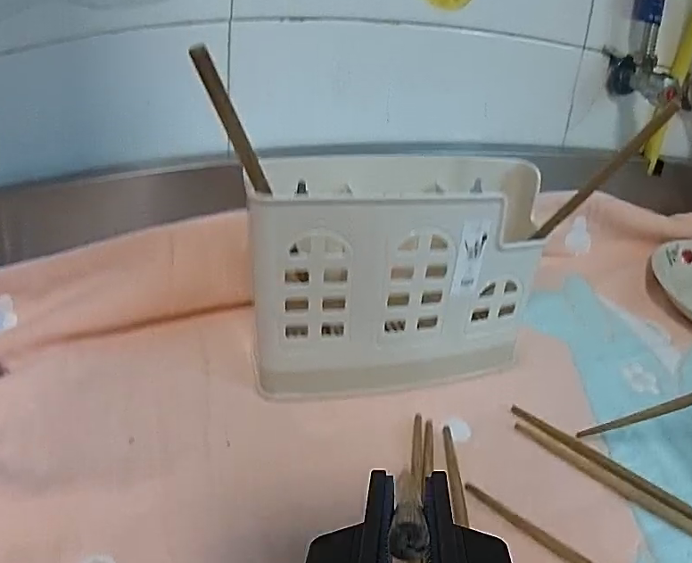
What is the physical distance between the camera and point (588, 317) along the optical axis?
46.4cm

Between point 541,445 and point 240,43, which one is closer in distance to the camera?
point 541,445

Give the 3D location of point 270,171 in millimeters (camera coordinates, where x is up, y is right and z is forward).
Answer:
(68, -47, 333)

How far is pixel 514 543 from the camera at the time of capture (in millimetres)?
262

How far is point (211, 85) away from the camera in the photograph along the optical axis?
0.759 ft

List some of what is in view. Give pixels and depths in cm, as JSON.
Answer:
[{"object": "tiled wall", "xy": [316, 86], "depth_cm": 42.8}, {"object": "cream holder", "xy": [396, 300], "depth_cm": 33.3}]

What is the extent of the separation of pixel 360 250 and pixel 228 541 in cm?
17.4

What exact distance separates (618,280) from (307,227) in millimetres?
373

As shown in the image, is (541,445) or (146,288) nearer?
(541,445)

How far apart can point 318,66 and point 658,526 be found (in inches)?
16.18

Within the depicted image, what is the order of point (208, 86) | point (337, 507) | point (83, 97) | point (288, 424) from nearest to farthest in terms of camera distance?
point (208, 86)
point (337, 507)
point (288, 424)
point (83, 97)

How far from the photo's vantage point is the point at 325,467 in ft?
1.01

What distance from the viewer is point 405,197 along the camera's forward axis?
0.968ft

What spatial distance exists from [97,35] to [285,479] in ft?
1.11

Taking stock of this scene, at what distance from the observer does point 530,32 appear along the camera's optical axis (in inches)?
17.66

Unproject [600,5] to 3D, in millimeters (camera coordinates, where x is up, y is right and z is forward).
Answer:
(279, 237, 448)

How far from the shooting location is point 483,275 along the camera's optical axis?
341mm

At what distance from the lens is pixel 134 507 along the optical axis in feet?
0.90
